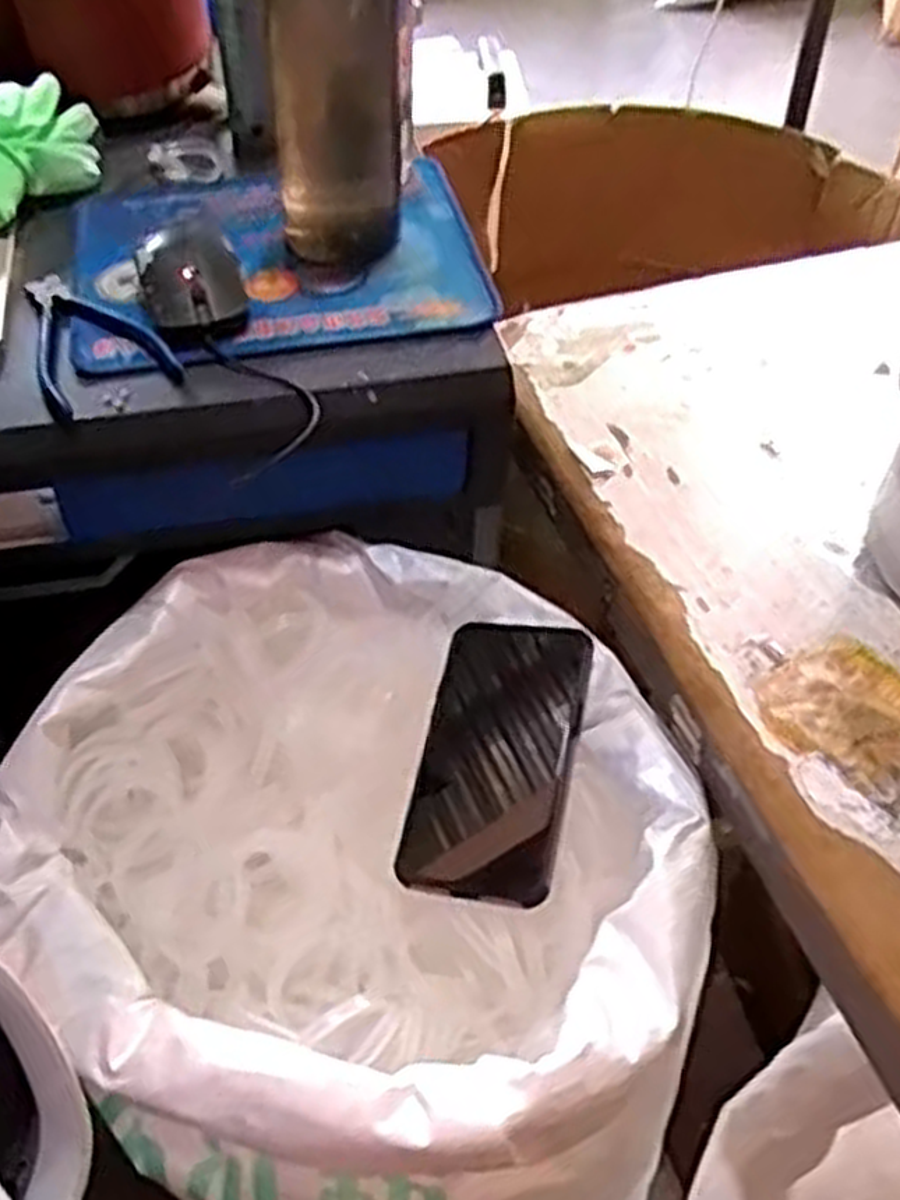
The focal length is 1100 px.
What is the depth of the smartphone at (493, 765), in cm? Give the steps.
Opposite edges: (520, 624), (467, 899)
Real size across the line of sight ~ 15.8 cm
Size in the image = sqrt((520 - 467)**2 + (899 - 624)**2) = 280 px
Distance from the camera = focal length * real size / size in the image = 1100 * 15.8 / 280 = 62.1 cm
